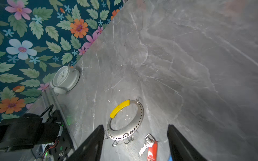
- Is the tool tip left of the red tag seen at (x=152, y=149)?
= yep
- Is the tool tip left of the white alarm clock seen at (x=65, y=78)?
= nope
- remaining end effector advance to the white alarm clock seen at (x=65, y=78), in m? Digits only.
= 0.306
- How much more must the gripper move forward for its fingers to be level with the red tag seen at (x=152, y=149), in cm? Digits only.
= 6.2
